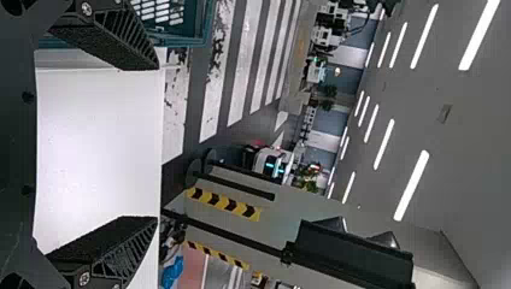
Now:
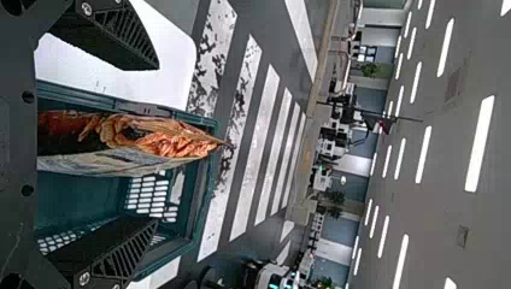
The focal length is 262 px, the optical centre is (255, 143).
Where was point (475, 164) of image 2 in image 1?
[475, 41]
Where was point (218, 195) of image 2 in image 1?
[213, 80]
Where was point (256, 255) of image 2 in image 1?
[252, 141]
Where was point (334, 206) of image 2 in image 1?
[326, 100]
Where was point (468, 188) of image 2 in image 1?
[462, 67]
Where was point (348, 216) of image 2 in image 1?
[339, 108]
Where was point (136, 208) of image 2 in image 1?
[141, 15]
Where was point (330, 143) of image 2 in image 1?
[327, 31]
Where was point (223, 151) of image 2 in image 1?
[214, 31]
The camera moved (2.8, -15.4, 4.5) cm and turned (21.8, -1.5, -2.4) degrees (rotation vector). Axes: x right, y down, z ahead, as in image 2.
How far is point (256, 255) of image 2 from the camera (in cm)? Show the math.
Same point in image 1: (252, 141)
Lens distortion: small
Corrected for the turn = (252, 141) rotated by (-21.8, 1.5, 2.4) degrees = (257, 245)
Disparity in y = 245 - 255 = -10 px
Pixels from centre = 245 - 143 = 102 px
Depth = (focal length × move down - pixels from centre × move ahead) / disparity = (262 × (-15.4) - 102 × 4.5) / (-10) = (-4034.8 - 459) / (-10) = -4493.8 / (-10) = 449.4 cm
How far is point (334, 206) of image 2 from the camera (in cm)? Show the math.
Same point in image 1: (326, 100)
Lens distortion: small
Corrected for the turn = (326, 100) rotated by (-21.8, 1.5, 2.4) degrees = (334, 204)
Disparity in y = 204 - 206 = -2 px, too small to triangulate
Depth ≈ 1374.5 cm
